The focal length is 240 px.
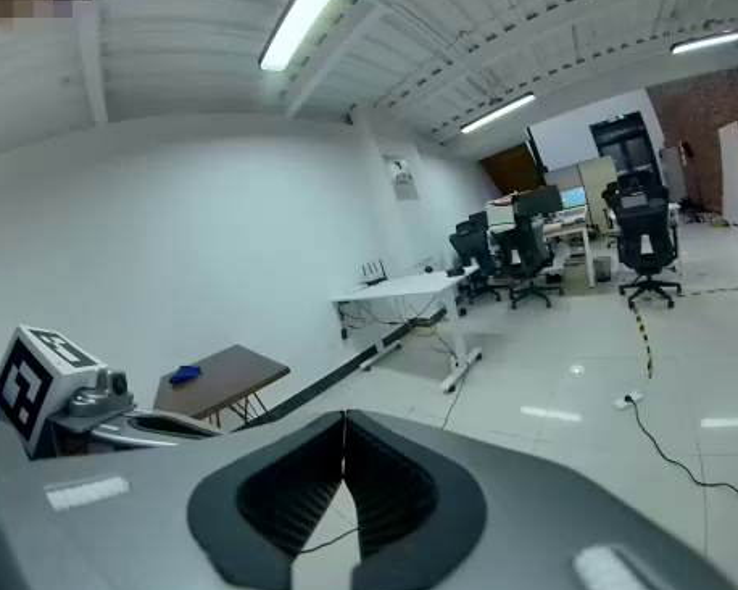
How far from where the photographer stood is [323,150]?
2327mm

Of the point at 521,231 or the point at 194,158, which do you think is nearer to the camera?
the point at 194,158

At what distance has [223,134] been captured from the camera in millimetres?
1651

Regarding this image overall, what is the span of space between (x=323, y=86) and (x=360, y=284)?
2.118 metres

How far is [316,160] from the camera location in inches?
89.02

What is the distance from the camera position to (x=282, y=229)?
1986 mm

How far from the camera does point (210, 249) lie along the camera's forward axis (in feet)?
5.198

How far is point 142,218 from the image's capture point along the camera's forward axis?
49.69 inches

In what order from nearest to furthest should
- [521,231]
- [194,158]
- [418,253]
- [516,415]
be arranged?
[516,415] < [194,158] < [521,231] < [418,253]

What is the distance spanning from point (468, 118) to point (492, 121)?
519mm

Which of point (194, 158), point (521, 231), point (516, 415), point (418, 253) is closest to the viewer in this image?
point (516, 415)

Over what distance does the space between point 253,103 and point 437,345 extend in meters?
3.001

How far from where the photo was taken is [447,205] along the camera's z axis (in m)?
3.818

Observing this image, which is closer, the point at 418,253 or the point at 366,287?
the point at 366,287

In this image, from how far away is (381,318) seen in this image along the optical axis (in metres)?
2.604

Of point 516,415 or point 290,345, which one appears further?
point 290,345

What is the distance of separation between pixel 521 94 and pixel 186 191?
181.07 inches

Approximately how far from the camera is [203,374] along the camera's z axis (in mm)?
1134

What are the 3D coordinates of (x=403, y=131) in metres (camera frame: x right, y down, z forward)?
(0.506, -2.236, 2.981)

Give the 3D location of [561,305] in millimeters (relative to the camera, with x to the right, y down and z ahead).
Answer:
(1988, 106, 2193)

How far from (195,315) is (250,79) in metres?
2.069

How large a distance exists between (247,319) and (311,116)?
225.8 centimetres

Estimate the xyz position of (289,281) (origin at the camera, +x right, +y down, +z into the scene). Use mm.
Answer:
(-675, -117, 1992)
